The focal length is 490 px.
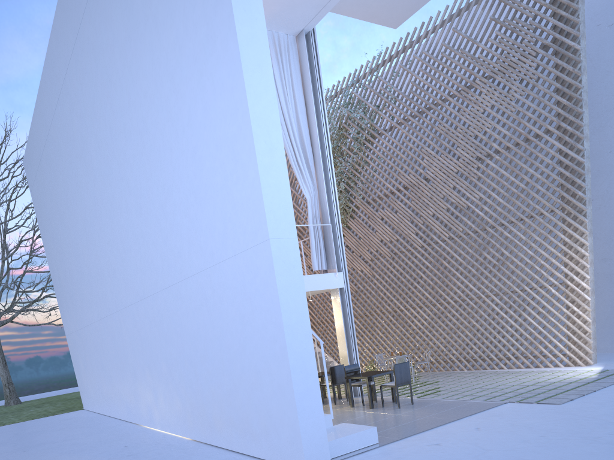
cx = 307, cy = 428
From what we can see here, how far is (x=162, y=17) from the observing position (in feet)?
10.5

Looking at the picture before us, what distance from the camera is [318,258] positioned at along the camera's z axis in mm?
5365

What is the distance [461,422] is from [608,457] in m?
1.28

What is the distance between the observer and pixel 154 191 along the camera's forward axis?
13.1 ft

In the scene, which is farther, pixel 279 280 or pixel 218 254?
pixel 218 254

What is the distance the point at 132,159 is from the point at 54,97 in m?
2.70

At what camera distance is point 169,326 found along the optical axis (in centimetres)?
445

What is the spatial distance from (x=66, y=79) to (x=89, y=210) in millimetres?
1281

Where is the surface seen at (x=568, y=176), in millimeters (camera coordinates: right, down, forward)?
(2670, -2577, 5044)

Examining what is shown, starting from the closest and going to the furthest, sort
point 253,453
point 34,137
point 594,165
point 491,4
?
point 253,453
point 491,4
point 594,165
point 34,137

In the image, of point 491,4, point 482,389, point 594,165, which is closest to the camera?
point 482,389

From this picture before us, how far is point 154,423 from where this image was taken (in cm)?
558

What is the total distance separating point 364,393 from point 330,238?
1.77 meters

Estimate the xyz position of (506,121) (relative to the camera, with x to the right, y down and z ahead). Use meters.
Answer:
(2.16, -3.33, 5.35)

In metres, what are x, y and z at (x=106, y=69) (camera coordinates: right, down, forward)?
(-1.72, -3.08, 4.22)

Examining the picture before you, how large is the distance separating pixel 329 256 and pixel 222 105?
2634mm

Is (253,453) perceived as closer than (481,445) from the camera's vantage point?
No

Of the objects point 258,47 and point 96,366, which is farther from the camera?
point 96,366

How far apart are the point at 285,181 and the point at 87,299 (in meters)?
5.05

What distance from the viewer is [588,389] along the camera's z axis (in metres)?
4.13

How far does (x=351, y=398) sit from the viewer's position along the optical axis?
5010 millimetres

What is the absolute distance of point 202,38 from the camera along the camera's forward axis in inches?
113

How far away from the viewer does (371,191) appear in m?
6.99
